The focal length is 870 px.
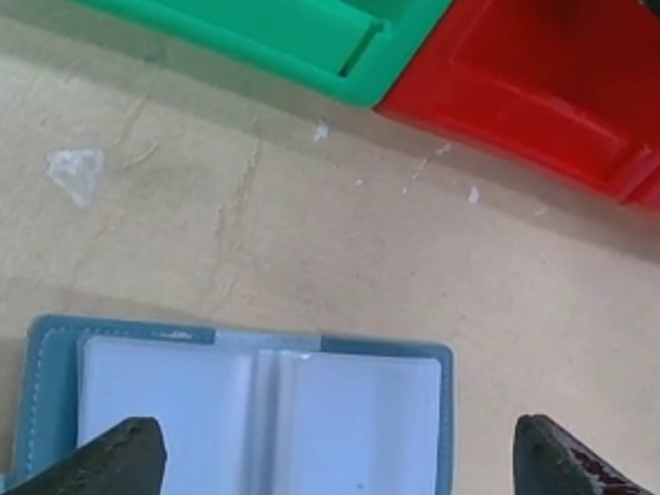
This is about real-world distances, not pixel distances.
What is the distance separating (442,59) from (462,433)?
0.465 ft

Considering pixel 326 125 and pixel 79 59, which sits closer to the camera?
pixel 79 59

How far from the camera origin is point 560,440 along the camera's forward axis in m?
0.12

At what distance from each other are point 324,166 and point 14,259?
0.11 m

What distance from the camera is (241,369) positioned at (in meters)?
0.27

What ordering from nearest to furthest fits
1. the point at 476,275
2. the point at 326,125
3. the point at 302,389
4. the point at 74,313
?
the point at 74,313, the point at 302,389, the point at 326,125, the point at 476,275

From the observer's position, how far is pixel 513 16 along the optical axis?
0.35 m

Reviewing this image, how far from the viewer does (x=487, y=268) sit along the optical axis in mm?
337

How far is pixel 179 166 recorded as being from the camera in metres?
0.27

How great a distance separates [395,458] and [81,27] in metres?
0.17

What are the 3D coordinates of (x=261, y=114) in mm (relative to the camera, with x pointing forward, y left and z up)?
(289, 22, 43)

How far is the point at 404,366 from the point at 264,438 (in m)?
0.06

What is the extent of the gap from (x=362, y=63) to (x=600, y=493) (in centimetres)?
18.4

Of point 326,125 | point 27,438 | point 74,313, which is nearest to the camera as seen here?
point 27,438

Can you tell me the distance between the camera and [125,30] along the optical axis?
26.6 centimetres

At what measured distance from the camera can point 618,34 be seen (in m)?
0.34

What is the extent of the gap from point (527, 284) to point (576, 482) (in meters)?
0.25

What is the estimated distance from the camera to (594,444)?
36.3 centimetres

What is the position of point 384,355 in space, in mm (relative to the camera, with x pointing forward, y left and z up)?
(297, -19, -37)

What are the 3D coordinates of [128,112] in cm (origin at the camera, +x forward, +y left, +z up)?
(26.5, 6.0, 4.0)

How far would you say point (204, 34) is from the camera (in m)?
0.25

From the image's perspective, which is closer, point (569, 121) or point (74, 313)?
point (74, 313)

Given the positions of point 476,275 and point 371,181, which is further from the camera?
point 476,275
